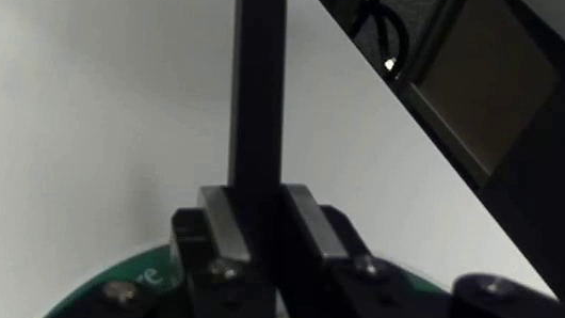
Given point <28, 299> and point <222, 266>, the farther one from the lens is point <28, 299>.
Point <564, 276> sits 539 mm from the camera.
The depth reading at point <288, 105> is 326 mm.
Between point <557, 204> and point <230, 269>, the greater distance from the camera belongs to point <557, 204>.
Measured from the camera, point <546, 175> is 506 mm away.
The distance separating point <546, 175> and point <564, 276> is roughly 78 mm.
